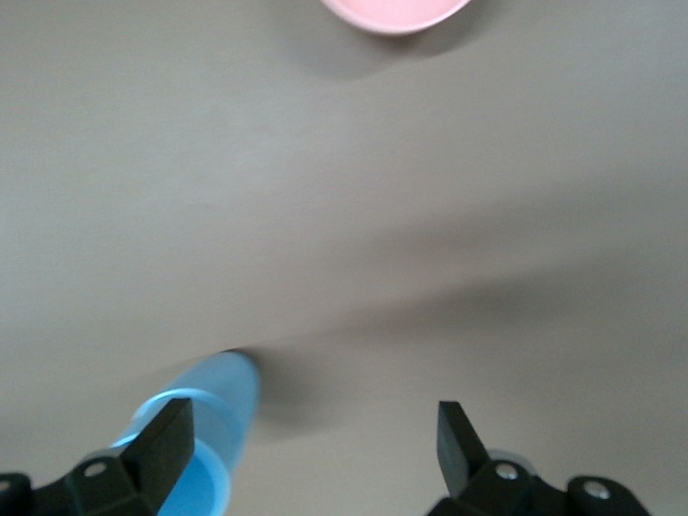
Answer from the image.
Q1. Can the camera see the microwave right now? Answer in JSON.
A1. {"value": false}

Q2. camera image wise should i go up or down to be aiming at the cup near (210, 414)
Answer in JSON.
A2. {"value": "down"}

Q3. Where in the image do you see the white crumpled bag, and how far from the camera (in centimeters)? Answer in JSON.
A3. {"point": null, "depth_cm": null}

